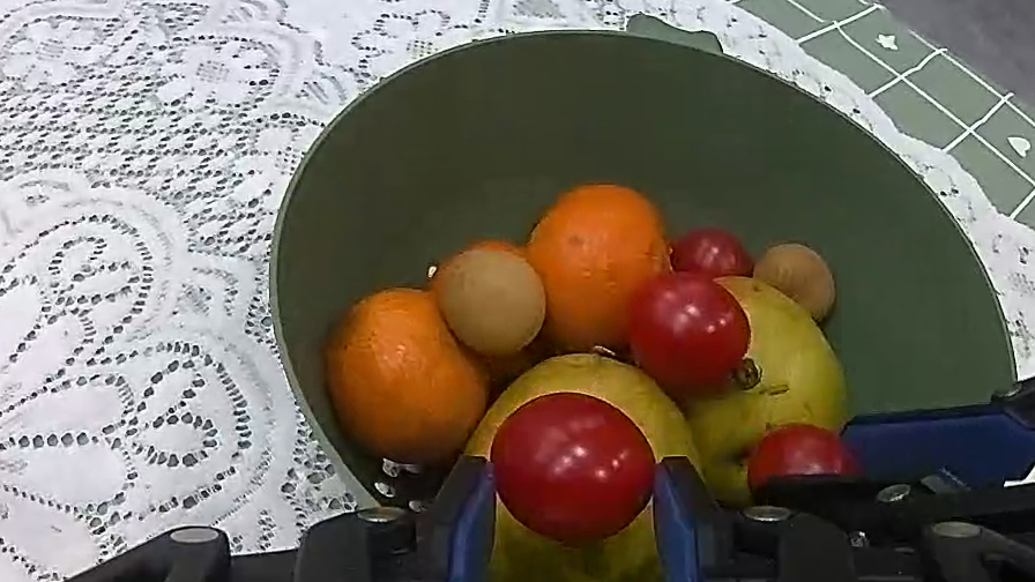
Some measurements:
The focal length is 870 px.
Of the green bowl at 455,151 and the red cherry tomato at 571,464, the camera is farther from the green bowl.
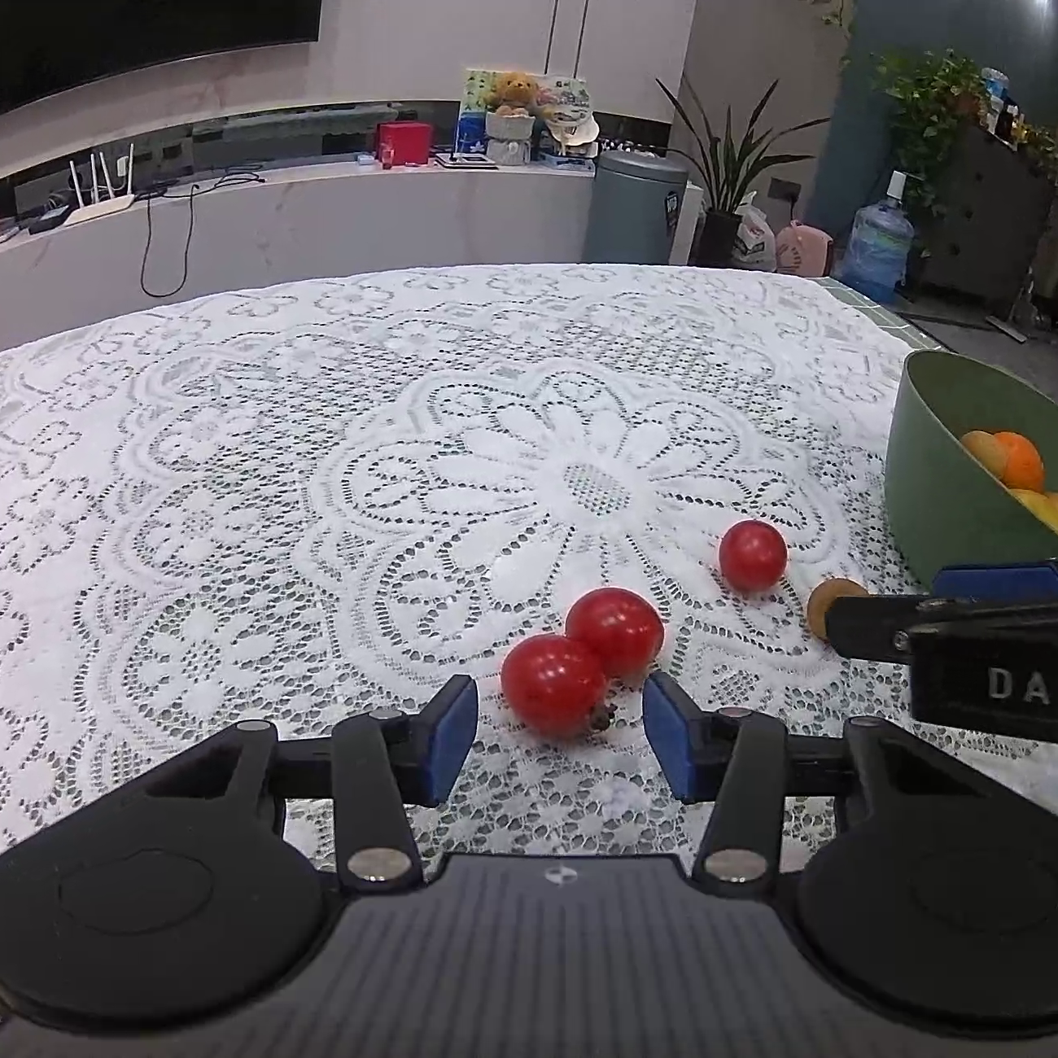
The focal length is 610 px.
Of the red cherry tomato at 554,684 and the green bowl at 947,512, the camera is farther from the green bowl.
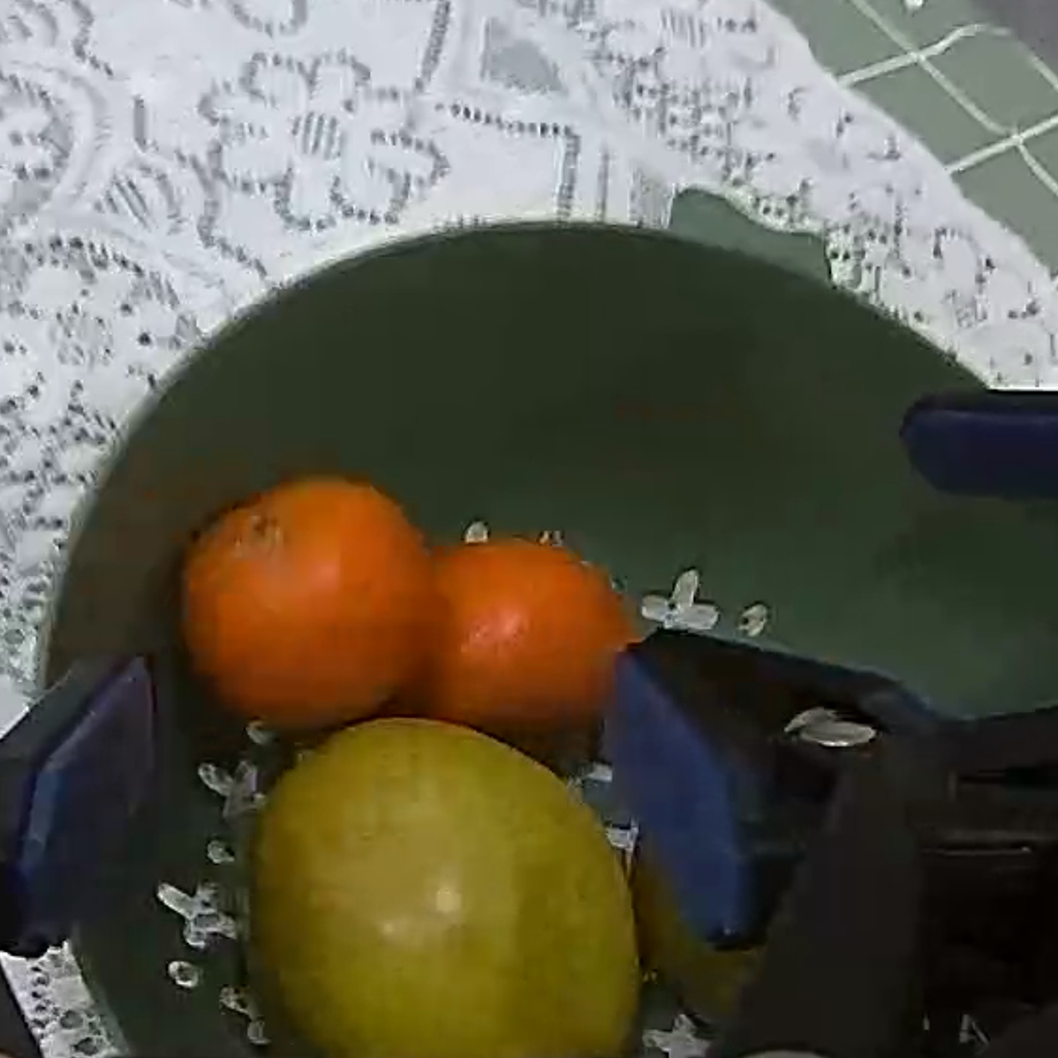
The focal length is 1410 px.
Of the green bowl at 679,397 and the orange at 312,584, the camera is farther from the green bowl.
